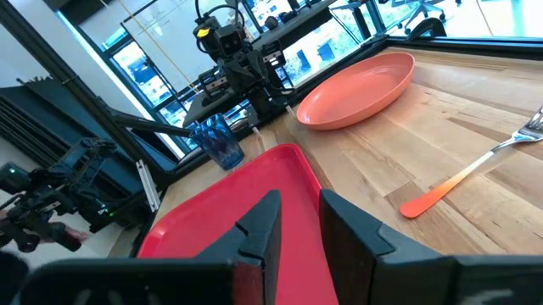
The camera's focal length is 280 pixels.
Query: What left-right shift would put the TCP in line with the fork? No need to be exact.
Result: Right 252 mm.
Query: How far does the hand need to go straight ahead to be even with the fork? No need to be exact.
Result: 177 mm.
